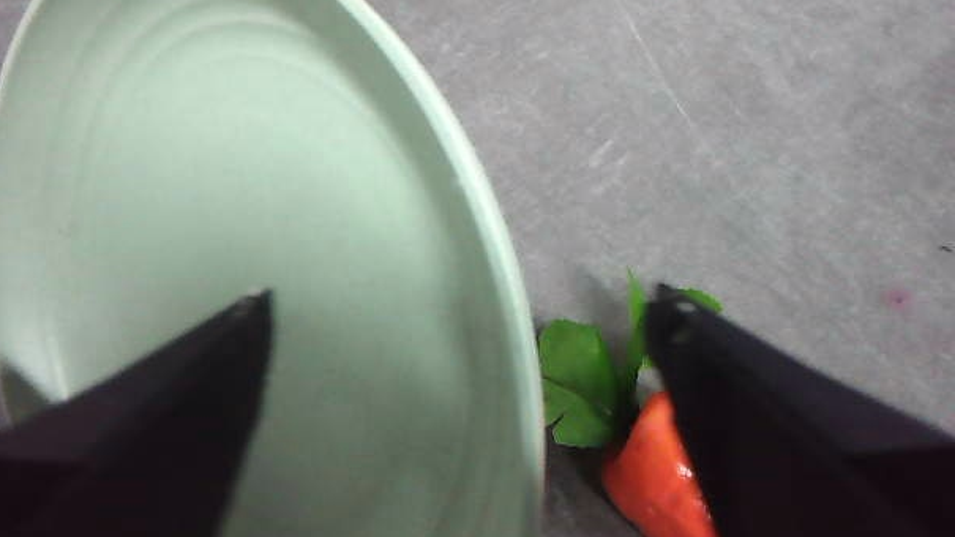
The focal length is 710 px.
In the plane at right angles to the fingers, the tool must move to align with the carrot at (655, 490) by 2 in to the right and 4 in down.
Along where the gripper points, the separation between its tips and the carrot at (655, 490) is 2 in.
